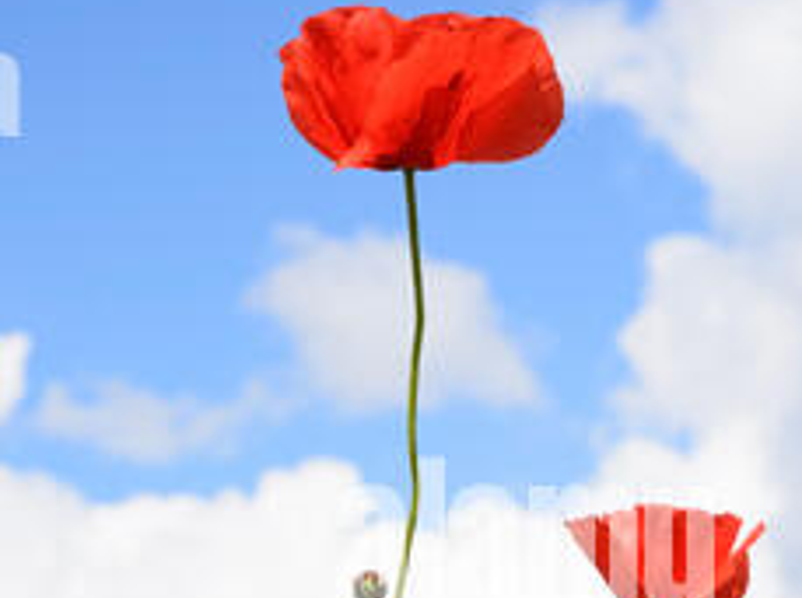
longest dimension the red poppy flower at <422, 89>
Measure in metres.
0.066 metres
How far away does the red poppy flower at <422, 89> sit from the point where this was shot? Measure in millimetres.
652 millimetres
